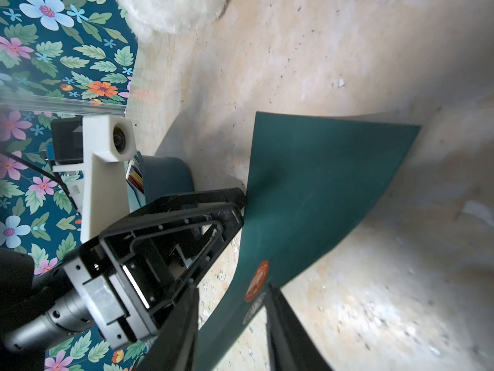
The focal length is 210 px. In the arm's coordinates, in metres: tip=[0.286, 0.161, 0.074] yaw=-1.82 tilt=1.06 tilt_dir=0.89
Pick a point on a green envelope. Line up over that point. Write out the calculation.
Green envelope: at (324, 164)
Where the gripper would land: (315, 264)
Error right in the picture ≈ 0.005 m
Error up in the picture ≈ 0.058 m
Picture right, in the arm's axes = (cos(yaw), sin(yaw)) = (cos(-1.82), sin(-1.82)) = (-0.247, -0.969)
Picture up, in the arm's axes = (-sin(yaw), cos(yaw)) = (0.969, -0.247)
Move = error right * picture right + error up * picture up = 0.005 * (-0.247, -0.969) + 0.058 * (0.969, -0.247) = (0.055, -0.019) m
New position = tip + move = (0.286, 0.161) + (0.055, -0.019) = (0.341, 0.142) m
Distance to move = sqrt(0.055^2 + (-0.019)^2) = 0.058 m
Lined up before moving (within 0.02 m)? 0.058 >= 0.02, so no
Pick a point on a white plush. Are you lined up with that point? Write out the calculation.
White plush: at (161, 16)
Where the gripper would land: (315, 264)
Error right in the picture ≈ -0.104 m
Error up in the picture ≈ 0.169 m
Picture right, in the arm's axes = (cos(yaw), sin(yaw)) = (cos(-1.82), sin(-1.82)) = (-0.247, -0.969)
Picture up, in the arm's axes = (-sin(yaw), cos(yaw)) = (0.969, -0.247)
Move = error right * picture right + error up * picture up = -0.104 * (-0.247, -0.969) + 0.169 * (0.969, -0.247) = (0.189, 0.059) m
New position = tip + move = (0.286, 0.161) + (0.189, 0.059) = (0.475, 0.220) m
Distance to move = sqrt(0.189^2 + 0.059^2) = 0.198 m
Lined up (within 0.02 m)? 0.198 >= 0.02, so no
